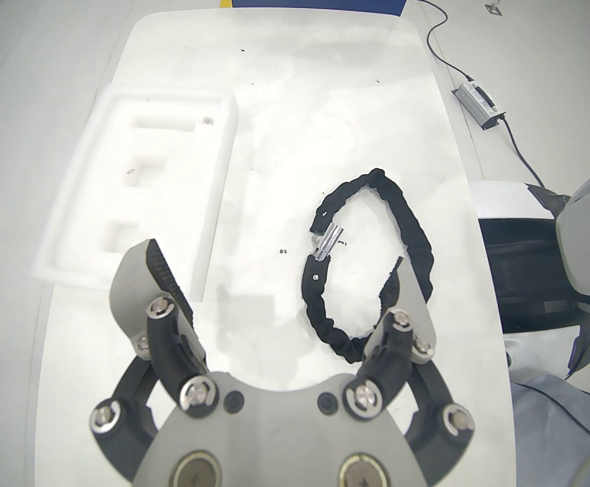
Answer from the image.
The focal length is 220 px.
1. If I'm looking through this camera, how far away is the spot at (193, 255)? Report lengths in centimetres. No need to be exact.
25cm, roughly.
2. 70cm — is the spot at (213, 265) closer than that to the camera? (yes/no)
Yes
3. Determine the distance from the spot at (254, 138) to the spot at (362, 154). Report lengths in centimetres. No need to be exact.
They're about 17cm apart.
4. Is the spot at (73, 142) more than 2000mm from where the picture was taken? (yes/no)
No
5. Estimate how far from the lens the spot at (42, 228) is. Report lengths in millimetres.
928mm or so.
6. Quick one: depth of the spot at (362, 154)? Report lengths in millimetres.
I'd estimate 341mm.
